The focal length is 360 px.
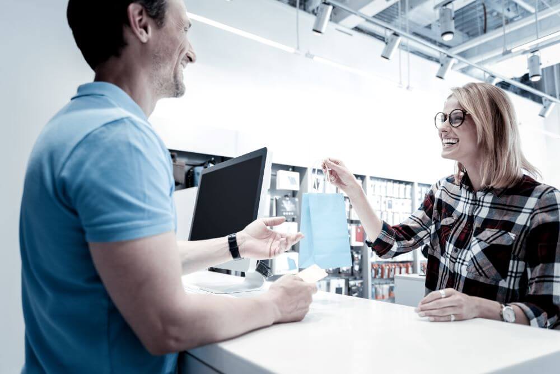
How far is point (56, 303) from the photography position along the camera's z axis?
667 mm

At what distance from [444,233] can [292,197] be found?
3.24 m

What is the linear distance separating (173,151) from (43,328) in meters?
3.41

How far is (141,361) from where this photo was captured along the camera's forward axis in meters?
0.69

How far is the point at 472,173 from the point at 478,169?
28 millimetres

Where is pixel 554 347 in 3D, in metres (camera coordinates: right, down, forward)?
(0.53, 0.31, 0.70)

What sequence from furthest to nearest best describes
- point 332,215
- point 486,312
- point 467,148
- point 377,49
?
point 377,49
point 467,148
point 332,215
point 486,312

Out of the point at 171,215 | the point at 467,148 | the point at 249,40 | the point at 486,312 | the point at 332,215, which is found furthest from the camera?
the point at 249,40

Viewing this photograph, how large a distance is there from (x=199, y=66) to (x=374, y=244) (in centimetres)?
376

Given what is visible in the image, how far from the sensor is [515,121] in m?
1.50

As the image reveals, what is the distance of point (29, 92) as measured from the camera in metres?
3.45

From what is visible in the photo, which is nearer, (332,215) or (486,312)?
(486,312)

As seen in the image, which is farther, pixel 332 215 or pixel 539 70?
pixel 539 70

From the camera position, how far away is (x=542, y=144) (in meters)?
9.54

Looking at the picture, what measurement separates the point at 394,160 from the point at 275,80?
8.99 feet

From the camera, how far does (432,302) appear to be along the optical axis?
96 centimetres

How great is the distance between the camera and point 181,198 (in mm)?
2324

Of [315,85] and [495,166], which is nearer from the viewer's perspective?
[495,166]

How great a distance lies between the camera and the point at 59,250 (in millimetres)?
645

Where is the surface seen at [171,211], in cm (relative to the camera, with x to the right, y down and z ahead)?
(-21, 5, 70)

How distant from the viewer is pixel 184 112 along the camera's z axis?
4434 millimetres

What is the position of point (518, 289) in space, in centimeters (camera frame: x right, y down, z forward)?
(87, 37, 131)

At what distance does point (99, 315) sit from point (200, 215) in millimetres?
1182
